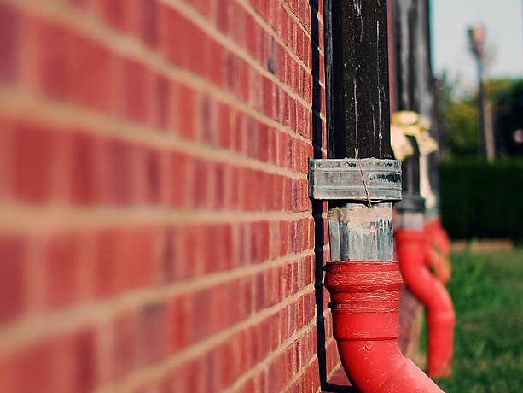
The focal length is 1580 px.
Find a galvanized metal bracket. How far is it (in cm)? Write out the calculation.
Pixel: (354, 180)
Endpoints: (308, 179), (400, 180)
Size in the image = sqrt((400 - 308)^2 + (180 - 179)^2) = 92 px
Physical size ≈ 16.5 cm
Distance from the camera = focal length * physical size / size in the image = 1580 * 16.5 / 92 = 283.4 cm
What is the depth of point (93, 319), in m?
1.780
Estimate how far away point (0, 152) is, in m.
1.626
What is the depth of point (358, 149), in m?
2.870
